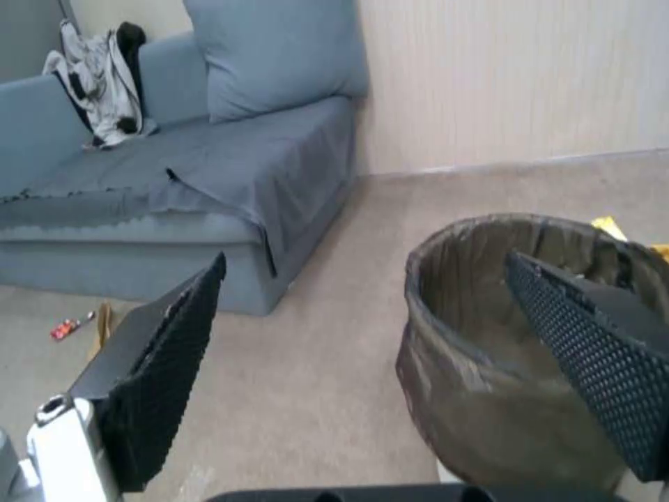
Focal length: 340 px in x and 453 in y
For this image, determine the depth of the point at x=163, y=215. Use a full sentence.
The point at x=163, y=215 sits 85.4 cm from the camera.
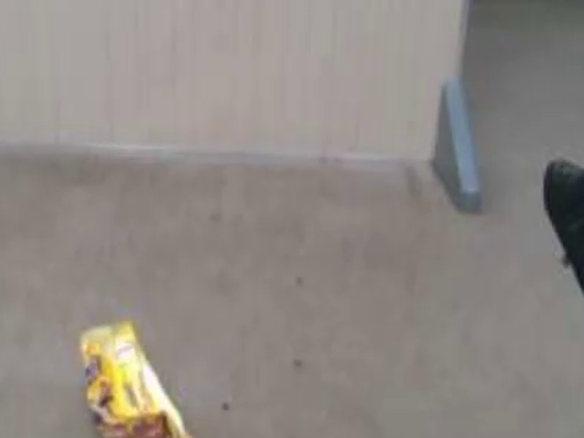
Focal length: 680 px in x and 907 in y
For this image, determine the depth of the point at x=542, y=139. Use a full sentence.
The point at x=542, y=139 sits 131.4 cm from the camera.
